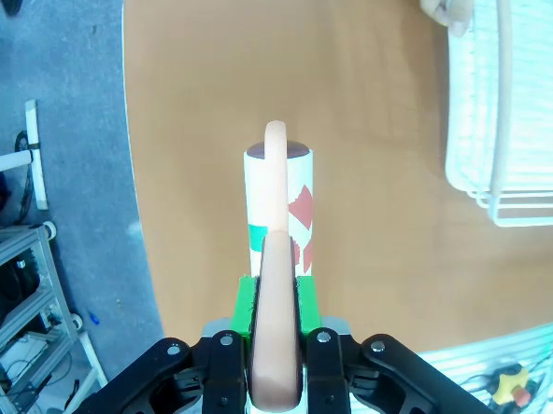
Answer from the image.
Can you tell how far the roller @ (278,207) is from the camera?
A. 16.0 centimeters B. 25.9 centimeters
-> A.
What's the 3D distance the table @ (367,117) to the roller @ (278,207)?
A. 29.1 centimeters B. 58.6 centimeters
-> A.
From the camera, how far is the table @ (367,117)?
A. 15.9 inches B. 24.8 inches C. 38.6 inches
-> A.
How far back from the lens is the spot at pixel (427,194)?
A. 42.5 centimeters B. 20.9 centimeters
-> A.
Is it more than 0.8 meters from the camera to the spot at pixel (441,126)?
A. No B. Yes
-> A.
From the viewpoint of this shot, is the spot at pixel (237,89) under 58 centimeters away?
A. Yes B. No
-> A.
